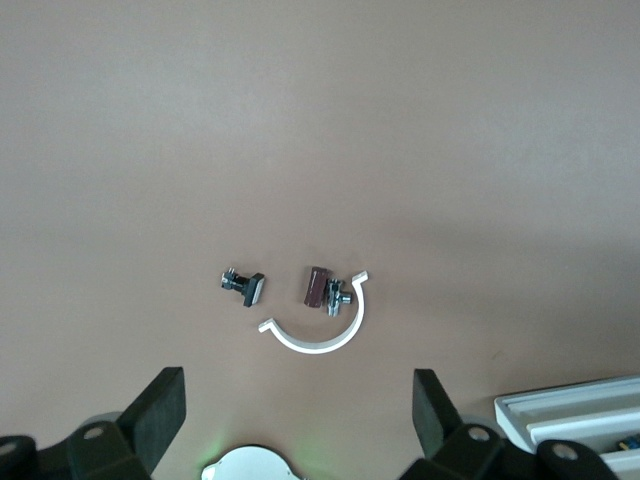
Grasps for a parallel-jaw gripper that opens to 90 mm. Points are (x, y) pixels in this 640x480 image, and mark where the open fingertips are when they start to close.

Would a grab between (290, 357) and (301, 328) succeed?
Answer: Yes

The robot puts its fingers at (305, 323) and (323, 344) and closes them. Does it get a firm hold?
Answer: No

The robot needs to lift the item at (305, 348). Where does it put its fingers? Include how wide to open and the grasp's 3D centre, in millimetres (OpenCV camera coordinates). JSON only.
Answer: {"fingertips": [[330, 325], [346, 353]], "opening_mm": 58, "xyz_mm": [26, 160, 651]}

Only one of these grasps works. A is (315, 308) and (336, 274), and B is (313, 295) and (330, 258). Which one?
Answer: A

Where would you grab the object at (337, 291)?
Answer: [[301, 295], [346, 282]]

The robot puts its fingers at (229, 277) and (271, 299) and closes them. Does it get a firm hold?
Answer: No

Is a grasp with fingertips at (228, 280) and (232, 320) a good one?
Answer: No

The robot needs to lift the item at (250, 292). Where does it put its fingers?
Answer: [[247, 311], [249, 264]]

